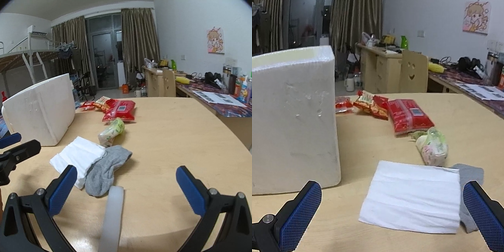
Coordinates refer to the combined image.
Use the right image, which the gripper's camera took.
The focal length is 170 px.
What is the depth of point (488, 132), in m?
0.388
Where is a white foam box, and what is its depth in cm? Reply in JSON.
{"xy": [272, 123], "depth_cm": 13.3}
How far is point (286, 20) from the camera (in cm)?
238.1
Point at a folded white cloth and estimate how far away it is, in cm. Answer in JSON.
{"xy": [412, 199], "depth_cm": 18.9}
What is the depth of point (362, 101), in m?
0.381
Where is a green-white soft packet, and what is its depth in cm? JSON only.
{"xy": [432, 146], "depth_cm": 25.1}
